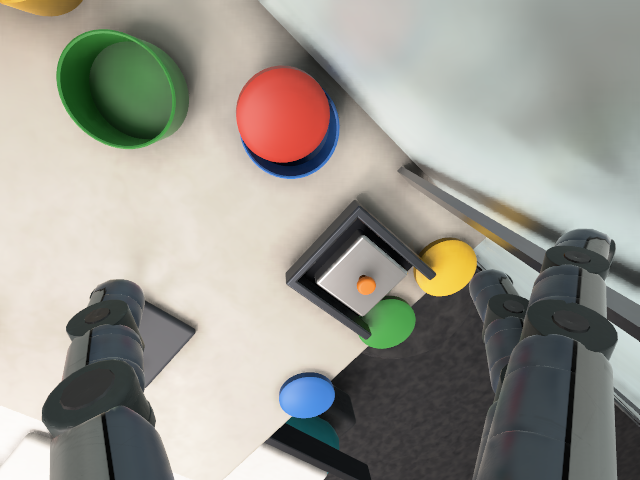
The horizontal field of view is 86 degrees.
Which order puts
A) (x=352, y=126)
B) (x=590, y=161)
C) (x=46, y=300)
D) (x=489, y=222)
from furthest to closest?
(x=46, y=300) → (x=352, y=126) → (x=489, y=222) → (x=590, y=161)

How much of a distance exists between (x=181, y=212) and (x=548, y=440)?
0.425 metres

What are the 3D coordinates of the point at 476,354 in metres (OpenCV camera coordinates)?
(0.769, 0.563, 1.680)

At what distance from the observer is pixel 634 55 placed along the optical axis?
0.070 m

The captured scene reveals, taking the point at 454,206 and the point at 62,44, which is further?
the point at 62,44

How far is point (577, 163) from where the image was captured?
12.2cm

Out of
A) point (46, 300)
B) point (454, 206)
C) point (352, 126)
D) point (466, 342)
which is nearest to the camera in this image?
point (454, 206)

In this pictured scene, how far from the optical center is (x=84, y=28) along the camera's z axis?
1.095ft

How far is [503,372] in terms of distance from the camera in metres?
0.081

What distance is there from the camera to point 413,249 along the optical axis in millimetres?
477

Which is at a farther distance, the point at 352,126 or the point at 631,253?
the point at 352,126

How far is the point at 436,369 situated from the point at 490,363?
1.788 meters

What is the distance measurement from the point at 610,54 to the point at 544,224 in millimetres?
165

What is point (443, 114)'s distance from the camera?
0.628 feet

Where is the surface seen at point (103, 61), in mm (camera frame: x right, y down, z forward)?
(-218, -179, 344)

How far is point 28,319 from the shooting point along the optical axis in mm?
448

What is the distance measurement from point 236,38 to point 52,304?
402mm

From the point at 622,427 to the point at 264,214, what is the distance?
2.773m

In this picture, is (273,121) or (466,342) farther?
(466,342)

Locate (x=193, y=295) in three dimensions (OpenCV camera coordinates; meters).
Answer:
(-0.172, 0.075, 0.464)

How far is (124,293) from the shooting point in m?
0.107

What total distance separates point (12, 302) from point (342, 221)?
0.432 m

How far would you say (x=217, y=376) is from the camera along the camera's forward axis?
1.718ft
